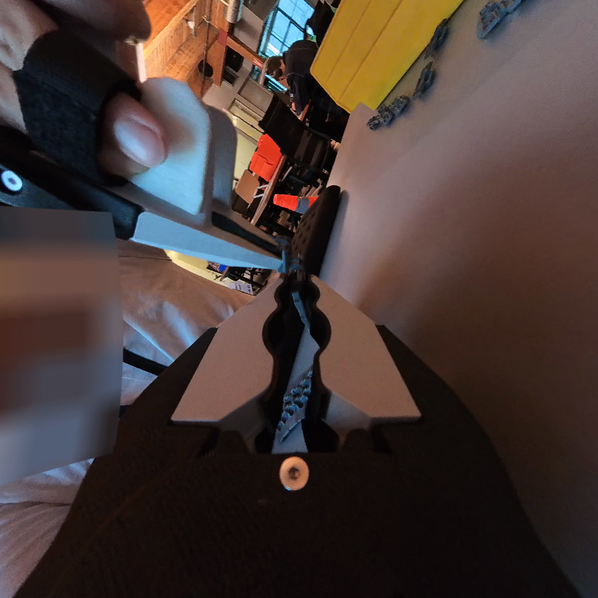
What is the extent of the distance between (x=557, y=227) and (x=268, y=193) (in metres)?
2.551

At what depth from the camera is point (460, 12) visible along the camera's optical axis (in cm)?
23.8

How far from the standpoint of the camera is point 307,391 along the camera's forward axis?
0.629ft

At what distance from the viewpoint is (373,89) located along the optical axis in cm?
32.5

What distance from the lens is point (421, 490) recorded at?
48 mm

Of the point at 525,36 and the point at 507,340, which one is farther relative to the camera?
the point at 525,36

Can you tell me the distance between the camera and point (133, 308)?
347mm

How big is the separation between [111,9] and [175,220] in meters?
0.068

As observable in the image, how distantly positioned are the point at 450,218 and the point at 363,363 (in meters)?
0.112

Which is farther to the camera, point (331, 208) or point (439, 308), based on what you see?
point (331, 208)

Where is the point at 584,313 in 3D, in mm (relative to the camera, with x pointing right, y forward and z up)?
(87, 76, -4)

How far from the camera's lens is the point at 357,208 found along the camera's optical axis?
0.885ft

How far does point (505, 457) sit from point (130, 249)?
1.521 feet

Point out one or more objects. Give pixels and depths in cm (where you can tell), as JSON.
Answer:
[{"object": "grey track", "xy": [297, 401], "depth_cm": 19.8}, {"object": "tiny white printed tag", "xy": [241, 287]}]

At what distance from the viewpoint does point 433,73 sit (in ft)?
0.767

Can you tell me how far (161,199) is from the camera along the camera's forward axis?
10.4 cm

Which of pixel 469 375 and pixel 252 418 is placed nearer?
pixel 252 418

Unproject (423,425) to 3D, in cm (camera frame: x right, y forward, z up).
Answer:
(3.1, 6.3, -3.2)
